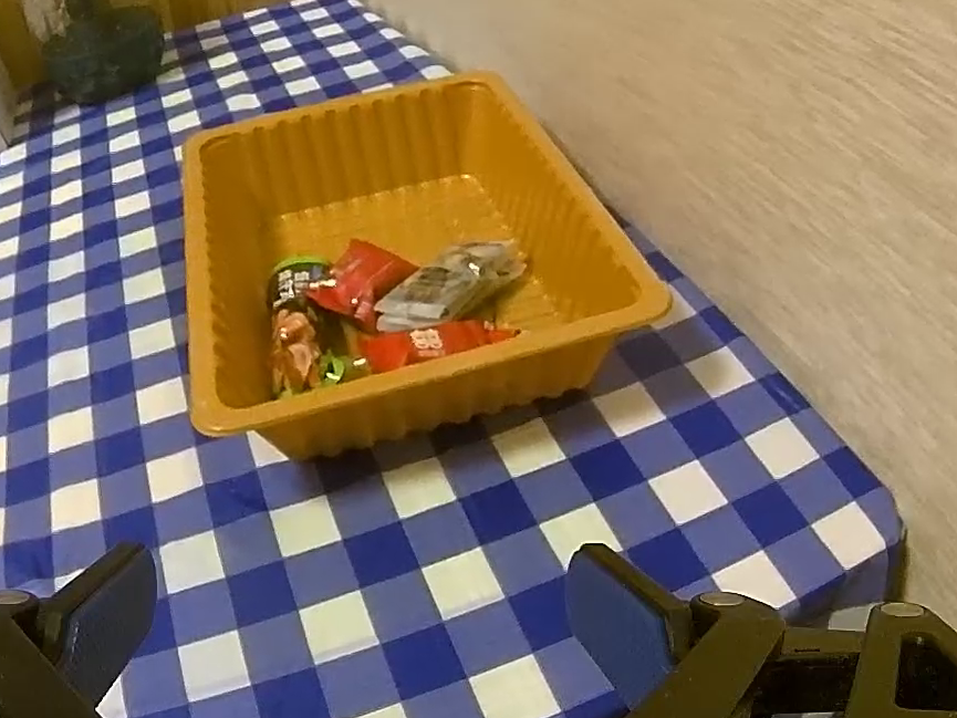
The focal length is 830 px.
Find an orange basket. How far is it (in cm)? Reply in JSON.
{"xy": [416, 169], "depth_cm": 55.2}
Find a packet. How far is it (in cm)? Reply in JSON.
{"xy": [366, 269], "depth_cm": 45.2}
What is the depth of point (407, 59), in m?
0.707
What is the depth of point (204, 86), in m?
0.739
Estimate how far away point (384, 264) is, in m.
0.457
